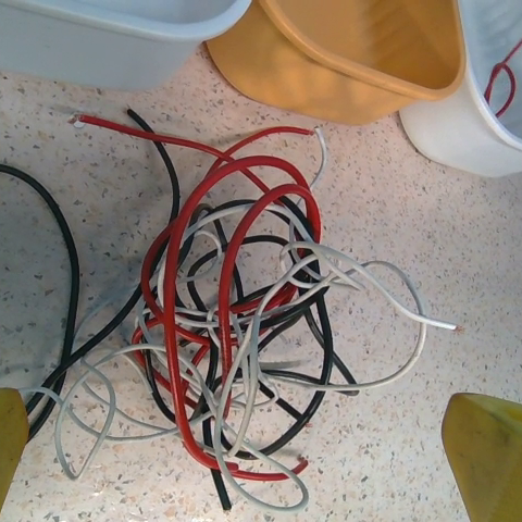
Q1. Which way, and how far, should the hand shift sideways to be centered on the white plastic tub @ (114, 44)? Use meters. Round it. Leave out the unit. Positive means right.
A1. -0.04

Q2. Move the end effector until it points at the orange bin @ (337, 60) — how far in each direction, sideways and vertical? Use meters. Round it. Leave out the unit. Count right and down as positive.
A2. 0.05, -0.07

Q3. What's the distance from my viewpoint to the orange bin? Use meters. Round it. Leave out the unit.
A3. 0.19

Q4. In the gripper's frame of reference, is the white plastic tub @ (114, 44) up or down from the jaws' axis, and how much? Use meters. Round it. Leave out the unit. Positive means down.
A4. -0.07

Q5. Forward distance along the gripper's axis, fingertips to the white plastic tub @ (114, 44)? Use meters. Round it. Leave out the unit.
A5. 0.11

